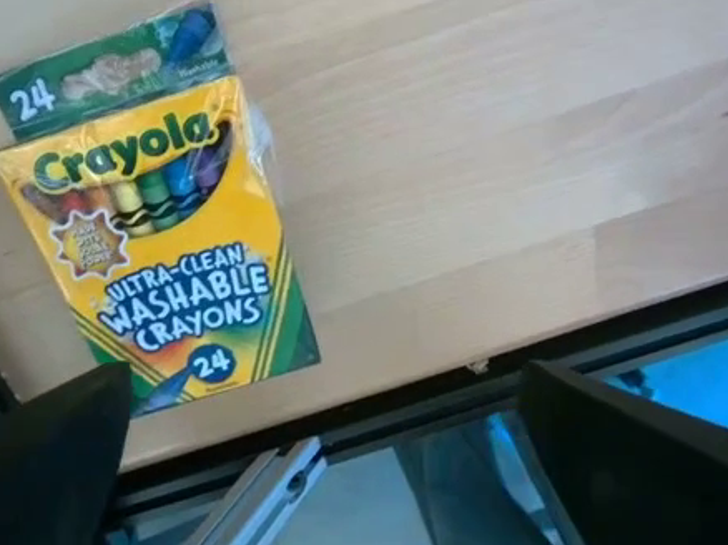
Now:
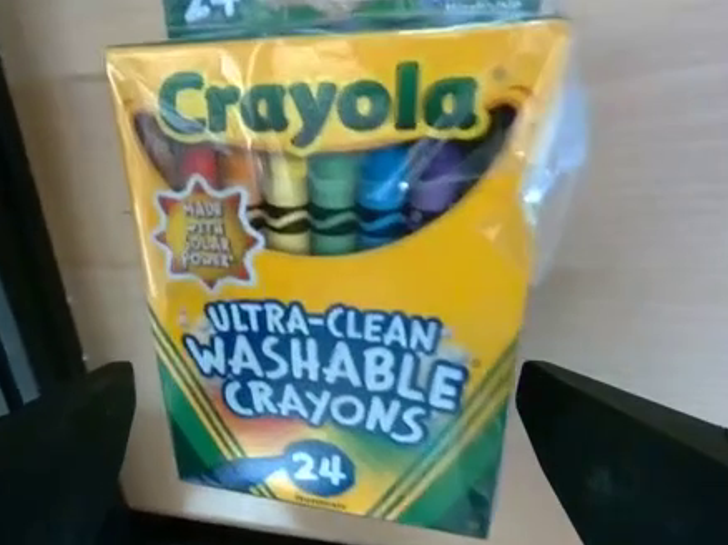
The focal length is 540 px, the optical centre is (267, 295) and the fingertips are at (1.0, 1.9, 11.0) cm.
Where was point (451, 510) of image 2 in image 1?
[294, 353]
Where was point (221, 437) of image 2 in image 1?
[146, 373]
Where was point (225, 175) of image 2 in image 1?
[90, 205]
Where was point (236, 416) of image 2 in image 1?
[150, 353]
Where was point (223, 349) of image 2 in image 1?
[126, 312]
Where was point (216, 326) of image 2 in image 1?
[116, 299]
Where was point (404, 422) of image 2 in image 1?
[247, 310]
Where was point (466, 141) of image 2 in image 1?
[212, 144]
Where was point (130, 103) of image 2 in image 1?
[16, 182]
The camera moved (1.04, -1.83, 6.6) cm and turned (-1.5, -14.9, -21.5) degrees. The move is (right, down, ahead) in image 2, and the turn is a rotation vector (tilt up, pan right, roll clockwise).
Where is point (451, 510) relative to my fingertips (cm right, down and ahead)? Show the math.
In image 1: (294, 353)
Lens distortion: small
Without the rotation = (294, 353) rotated by (1.5, 14.9, 21.5) degrees = (414, 374)
Shift in y = 374 − 510 = -136 px
Pixels from centre = 374 − 295 = 79 px
Depth = (focal length × move down − pixels from centre × move ahead) ÷ shift = (540 × (-1.83) − 79 × 6.6) ÷ (-136) = (-988.2 − 521.4) ÷ (-136) = -1509.6 ÷ (-136) = 11.1 cm
Right of the camera = (x − centre x) × depth ÷ focal length = (451 − 267) × 11.1 ÷ 540 = 3.8 cm
Down from the camera = (y − centre y) × depth ÷ focal length = (510 − 295) × 11.1 ÷ 540 = 4.4 cm
Offset = (right, down, depth) − fingertips = (3.8, 4.4, 11.1) − (1.0, 1.9, 11.0) = (2.8, 2.5, 0.1) cm
Between the fingers? no
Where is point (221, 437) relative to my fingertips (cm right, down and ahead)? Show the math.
In image 1: (146, 373)
Lens distortion: small
Without the rotation = (146, 373) rotated by (1.5, 14.9, 21.5) degrees = (269, 334)
Shift in y = 334 − 437 = -103 px
Pixels from centre = 334 − 295 = 39 px
Depth = (focal length × move down − pixels from centre × move ahead) ÷ shift = (540 × (-1.83) − 39 × 6.6) ÷ (-103) = (-988.2 − 257.4) ÷ (-103) = -1245.6 ÷ (-103) = 12.1 cm
Right of the camera = (x − centre x) × depth ÷ focal length = (221 − 267) × 12.1 ÷ 540 = -1.0 cm
Down from the camera = (y − centre y) × depth ÷ focal length = (437 − 295) × 12.1 ÷ 540 = 3.2 cm
Offset = (right, down, depth) − fingertips = (-1.0, 3.2, 12.1) − (1.0, 1.9, 11.0) = (-2.0, 1.3, 1.1) cm
Between the fingers? maybe
